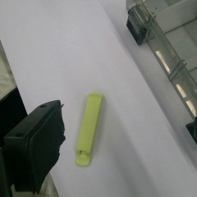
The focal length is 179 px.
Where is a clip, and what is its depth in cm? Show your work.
Location: (89, 127)
Endpoints: (80, 165), (95, 92)
Size in pixels = √((95 − 80)² + (165 − 92)²) = 75 px
Physical size ≈ 6.7 cm
Distance = focal length × physical size / size in pixels = 179 × 6.7 / 75 = 16.0 cm
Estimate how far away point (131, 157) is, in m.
0.164
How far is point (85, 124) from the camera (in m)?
0.160
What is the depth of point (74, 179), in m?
0.161
